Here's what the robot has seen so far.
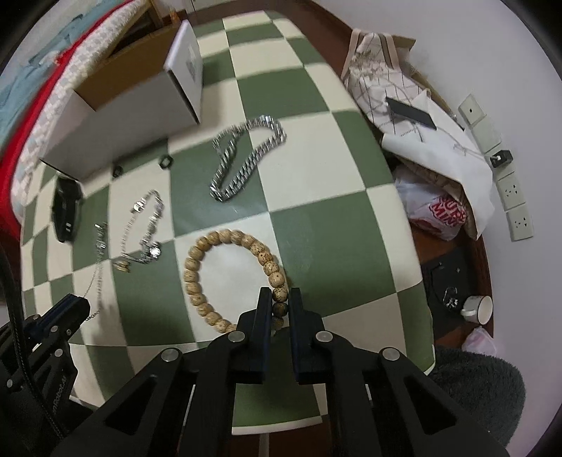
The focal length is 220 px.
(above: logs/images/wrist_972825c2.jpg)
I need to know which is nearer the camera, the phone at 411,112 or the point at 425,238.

phone at 411,112

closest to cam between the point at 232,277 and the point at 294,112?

point at 232,277

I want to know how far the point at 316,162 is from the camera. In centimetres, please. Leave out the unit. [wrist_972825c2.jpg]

16.1

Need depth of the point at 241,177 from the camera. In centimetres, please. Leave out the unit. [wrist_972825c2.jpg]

16.1

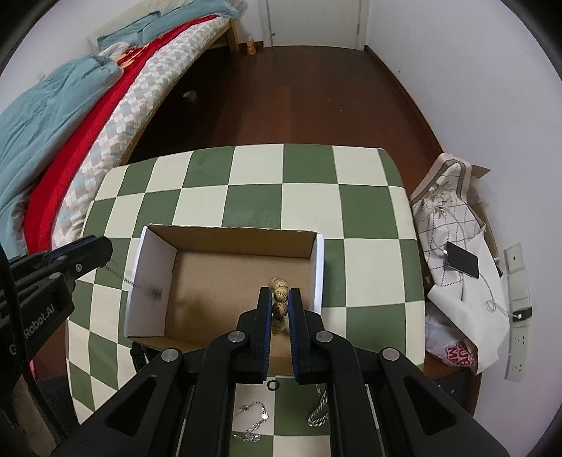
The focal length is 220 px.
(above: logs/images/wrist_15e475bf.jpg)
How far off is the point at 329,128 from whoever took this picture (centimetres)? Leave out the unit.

93.9

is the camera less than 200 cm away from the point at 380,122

yep

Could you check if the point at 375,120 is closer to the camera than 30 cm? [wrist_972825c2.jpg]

nope

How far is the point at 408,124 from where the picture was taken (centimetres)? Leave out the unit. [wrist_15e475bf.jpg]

95.1

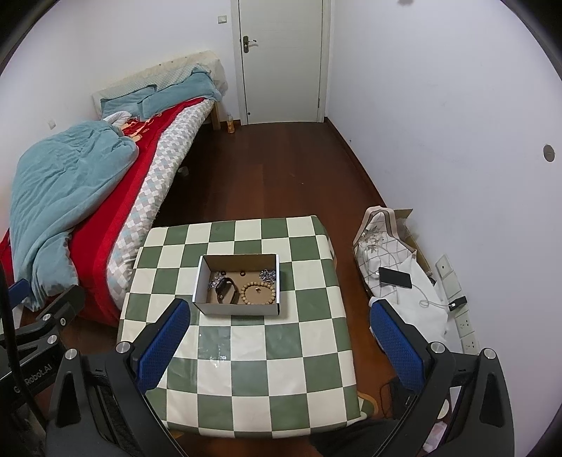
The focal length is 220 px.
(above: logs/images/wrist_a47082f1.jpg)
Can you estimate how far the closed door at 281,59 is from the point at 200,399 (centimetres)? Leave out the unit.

249.2

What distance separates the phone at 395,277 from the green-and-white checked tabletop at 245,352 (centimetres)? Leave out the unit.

66.1

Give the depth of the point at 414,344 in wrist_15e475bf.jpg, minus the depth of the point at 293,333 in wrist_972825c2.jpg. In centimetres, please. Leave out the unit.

12.1

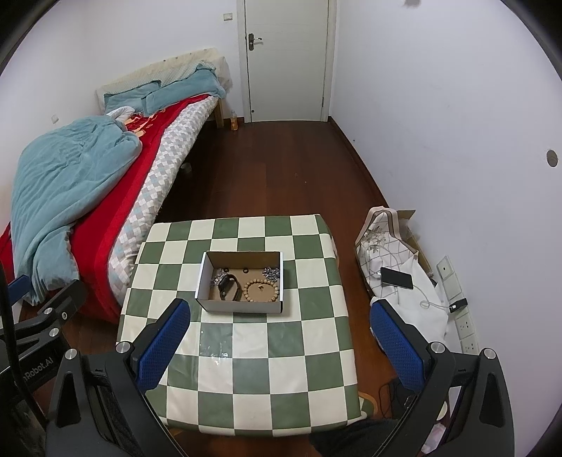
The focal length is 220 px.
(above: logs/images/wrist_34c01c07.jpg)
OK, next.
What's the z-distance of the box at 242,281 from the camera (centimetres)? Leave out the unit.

52.2

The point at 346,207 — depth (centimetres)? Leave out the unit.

134.4

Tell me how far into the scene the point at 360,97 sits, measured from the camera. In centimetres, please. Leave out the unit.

134.8

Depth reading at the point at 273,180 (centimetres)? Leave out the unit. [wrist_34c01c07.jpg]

150.8

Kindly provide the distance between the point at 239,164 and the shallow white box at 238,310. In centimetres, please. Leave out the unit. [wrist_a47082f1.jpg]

145.9

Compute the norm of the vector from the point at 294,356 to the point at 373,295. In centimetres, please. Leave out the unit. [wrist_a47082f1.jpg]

53.3

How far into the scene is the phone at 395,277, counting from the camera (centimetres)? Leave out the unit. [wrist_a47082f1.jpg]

78.6

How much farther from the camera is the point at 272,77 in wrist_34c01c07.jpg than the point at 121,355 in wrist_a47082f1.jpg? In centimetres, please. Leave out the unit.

171.9

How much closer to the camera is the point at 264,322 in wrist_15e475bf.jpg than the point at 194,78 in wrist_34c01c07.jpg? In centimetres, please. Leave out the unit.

142.7

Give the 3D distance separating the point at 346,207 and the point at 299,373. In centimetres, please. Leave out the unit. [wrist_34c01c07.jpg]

113.9

